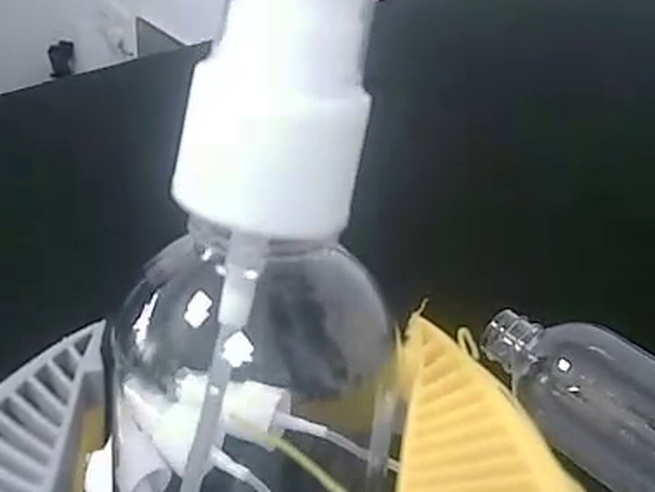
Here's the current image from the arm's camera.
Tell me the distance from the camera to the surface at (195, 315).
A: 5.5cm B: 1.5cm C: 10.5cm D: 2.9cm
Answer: C: 10.5cm
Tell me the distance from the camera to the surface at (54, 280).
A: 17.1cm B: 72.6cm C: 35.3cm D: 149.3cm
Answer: C: 35.3cm
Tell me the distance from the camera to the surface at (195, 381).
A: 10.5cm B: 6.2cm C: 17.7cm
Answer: A: 10.5cm
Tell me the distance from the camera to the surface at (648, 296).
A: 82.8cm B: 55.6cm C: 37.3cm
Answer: C: 37.3cm
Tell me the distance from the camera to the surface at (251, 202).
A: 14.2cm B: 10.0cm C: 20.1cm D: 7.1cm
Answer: B: 10.0cm
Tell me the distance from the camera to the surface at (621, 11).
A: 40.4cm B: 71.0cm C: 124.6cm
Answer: B: 71.0cm
